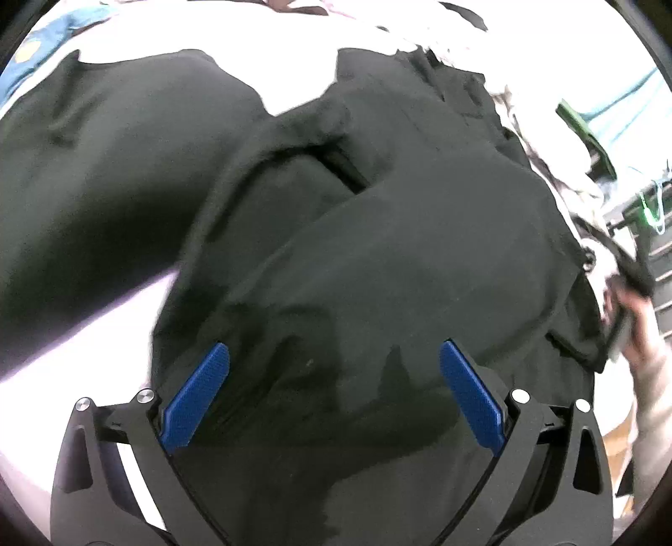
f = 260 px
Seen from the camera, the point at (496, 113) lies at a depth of 332 mm.
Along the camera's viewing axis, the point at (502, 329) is 164 mm out.
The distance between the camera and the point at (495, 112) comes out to 332 mm.
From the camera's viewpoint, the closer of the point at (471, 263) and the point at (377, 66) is the point at (471, 263).
